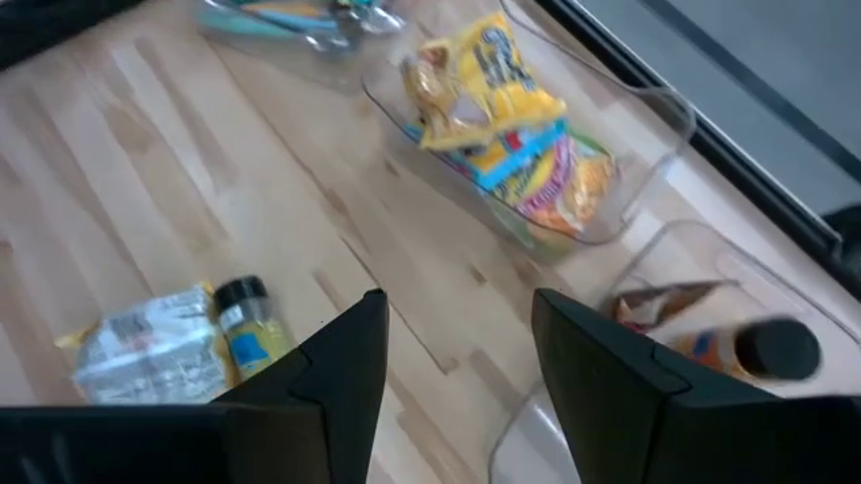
> If your gaze crosses the photo side to side and lands on the jar at (245,327) earlier than the black-capped bottle at (774,351), which edge is it heading toward, right or left?
1. right
2. left
1
> Moving the bag at (141,342) which way, left or right, would make it less off-centre in the picture?
1. right
2. left
1
> Which sideways nudge to the black-capped bottle at (774,351) is the risky one with the jar at (245,327) nearby, right or left from the camera's view?
1. left
2. right
1
